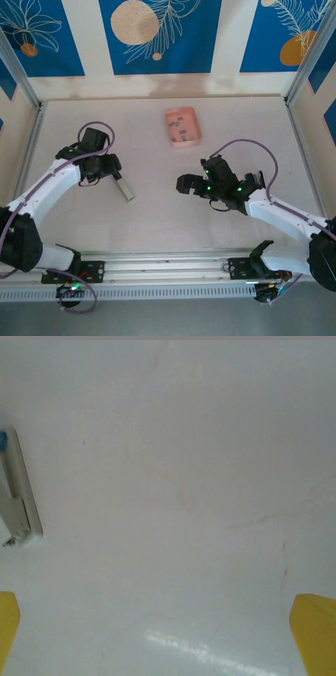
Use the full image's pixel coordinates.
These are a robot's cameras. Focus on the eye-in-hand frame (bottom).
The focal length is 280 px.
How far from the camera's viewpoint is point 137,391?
23.5cm

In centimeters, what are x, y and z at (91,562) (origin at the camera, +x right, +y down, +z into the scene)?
(-6.8, 4.9, 24.3)

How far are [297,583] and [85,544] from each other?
6.79 inches

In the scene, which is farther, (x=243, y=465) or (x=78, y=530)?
(x=78, y=530)

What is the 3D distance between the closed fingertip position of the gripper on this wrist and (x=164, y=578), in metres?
0.116

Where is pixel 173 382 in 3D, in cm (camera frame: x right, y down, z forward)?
(0.5, -10.0, 21.9)

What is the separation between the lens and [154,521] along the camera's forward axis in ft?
0.709

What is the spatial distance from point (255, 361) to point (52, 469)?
20.9 centimetres

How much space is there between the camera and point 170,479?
0.213m

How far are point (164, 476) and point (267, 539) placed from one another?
0.088m

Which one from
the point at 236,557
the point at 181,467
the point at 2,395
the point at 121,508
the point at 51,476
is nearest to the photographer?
the point at 236,557

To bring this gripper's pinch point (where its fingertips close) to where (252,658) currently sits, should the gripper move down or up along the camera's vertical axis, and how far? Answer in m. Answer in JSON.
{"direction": "down", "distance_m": 0.060}

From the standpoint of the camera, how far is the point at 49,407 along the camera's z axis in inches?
11.42

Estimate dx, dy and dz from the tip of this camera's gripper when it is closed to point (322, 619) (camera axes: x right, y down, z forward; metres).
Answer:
(0.049, -0.002, -0.013)

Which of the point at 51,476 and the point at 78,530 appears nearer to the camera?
the point at 78,530

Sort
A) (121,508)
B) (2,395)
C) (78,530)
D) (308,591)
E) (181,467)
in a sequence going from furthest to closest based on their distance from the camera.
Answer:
(2,395) → (78,530) → (121,508) → (181,467) → (308,591)

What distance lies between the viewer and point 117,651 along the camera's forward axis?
0.222m

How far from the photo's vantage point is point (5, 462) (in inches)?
11.82

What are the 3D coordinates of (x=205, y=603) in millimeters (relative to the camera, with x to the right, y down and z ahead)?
(26, 66, 192)

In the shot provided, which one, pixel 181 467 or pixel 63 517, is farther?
pixel 63 517

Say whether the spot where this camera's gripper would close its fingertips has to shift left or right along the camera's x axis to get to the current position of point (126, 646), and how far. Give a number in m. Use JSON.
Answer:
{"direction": "left", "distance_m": 0.029}

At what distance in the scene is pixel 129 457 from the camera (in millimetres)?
233

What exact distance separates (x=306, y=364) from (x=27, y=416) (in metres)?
0.282

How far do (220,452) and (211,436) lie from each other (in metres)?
0.014

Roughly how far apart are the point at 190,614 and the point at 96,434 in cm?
17.6

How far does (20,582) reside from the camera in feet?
0.942

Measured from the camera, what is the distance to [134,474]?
229 mm
